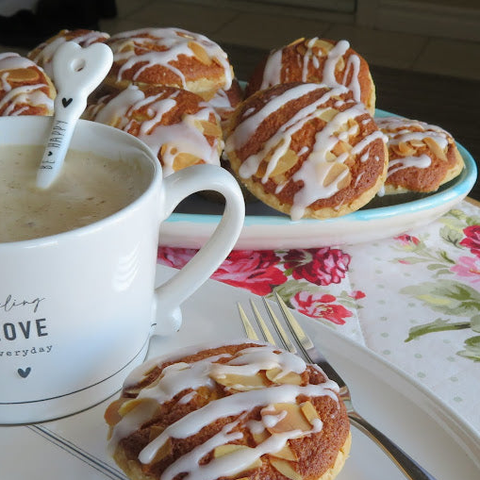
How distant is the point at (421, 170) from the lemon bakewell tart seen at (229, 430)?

The distance is about 26.8 cm.

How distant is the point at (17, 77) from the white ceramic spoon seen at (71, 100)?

The distance is about 17.6 cm.

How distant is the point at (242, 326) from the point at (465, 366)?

The distance is about 9.7 cm.

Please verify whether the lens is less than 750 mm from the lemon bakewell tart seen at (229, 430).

yes

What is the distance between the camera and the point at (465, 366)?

Its depth is about 49.7 cm.

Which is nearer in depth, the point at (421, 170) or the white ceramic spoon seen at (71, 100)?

Going with the white ceramic spoon seen at (71, 100).

